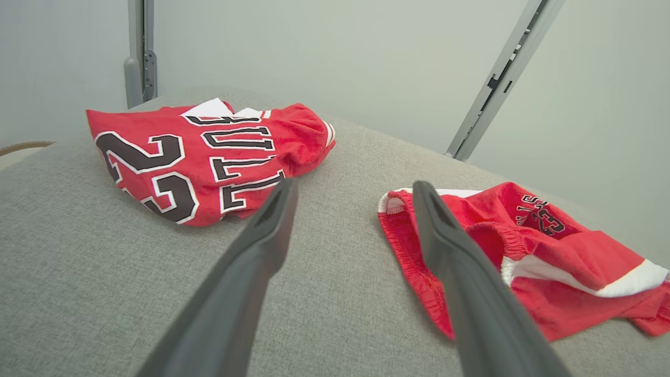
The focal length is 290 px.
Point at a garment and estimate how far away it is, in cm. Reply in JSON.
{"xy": [200, 158], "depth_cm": 23.8}
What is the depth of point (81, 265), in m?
0.191
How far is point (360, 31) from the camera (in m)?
0.784
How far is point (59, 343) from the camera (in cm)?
15.9
